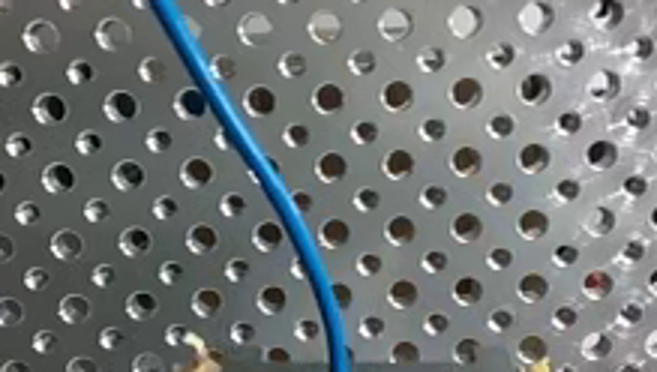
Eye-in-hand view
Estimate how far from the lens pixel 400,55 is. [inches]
10.4 inches
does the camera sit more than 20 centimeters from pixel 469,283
yes
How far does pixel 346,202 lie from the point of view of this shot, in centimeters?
27.1 centimeters
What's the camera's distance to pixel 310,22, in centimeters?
26.3 centimeters
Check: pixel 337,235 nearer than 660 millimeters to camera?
yes
